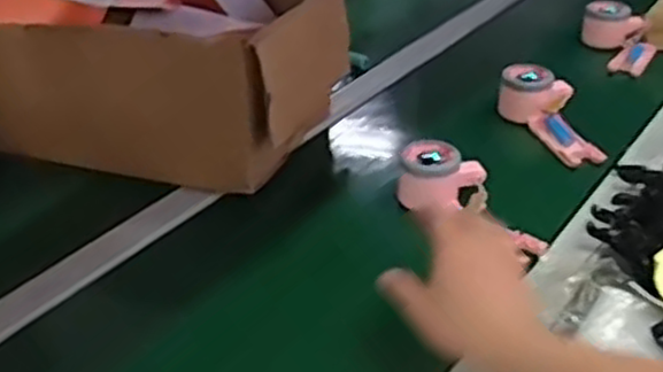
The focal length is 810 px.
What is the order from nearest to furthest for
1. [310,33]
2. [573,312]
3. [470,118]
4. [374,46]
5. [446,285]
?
[446,285]
[573,312]
[310,33]
[470,118]
[374,46]

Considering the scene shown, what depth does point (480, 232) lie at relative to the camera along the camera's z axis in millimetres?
580

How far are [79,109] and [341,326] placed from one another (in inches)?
13.41

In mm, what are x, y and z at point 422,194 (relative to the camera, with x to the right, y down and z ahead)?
(87, 8, 775)

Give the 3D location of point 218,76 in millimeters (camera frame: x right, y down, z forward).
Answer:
(-103, -100, 737)

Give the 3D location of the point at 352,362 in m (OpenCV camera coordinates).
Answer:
(0.020, 0.170, 0.776)

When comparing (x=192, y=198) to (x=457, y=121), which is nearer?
(x=192, y=198)

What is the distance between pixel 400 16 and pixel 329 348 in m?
1.050

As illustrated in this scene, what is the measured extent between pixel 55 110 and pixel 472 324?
0.506 metres

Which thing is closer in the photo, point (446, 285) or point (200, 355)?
point (446, 285)

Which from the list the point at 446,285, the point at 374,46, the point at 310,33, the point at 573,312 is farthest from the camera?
the point at 374,46

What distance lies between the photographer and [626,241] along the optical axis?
27.72 inches

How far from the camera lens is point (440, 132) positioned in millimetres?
1003

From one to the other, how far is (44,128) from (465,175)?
43.5 centimetres

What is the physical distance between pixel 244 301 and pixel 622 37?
66.3 cm

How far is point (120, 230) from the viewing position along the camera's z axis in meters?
0.767

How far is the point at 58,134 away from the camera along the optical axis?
32.73 inches

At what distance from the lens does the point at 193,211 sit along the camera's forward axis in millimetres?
779

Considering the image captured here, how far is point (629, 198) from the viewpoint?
0.766 metres

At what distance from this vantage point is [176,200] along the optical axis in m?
0.783

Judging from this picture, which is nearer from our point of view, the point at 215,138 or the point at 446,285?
the point at 446,285

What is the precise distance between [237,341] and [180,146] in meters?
0.197

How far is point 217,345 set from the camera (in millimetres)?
766
